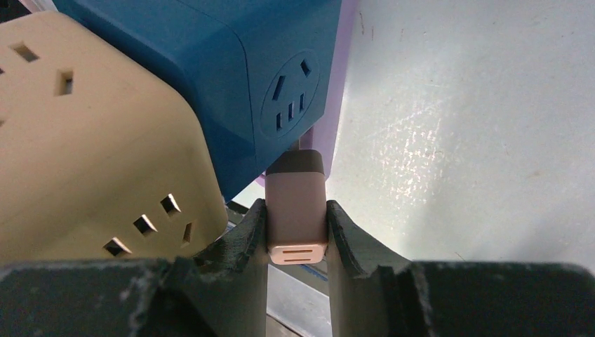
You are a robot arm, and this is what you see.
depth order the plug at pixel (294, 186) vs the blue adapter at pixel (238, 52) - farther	plug
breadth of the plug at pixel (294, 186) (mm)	24
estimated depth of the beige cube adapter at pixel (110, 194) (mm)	58
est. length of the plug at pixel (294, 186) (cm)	4.9
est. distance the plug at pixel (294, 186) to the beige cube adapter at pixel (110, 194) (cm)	7.3
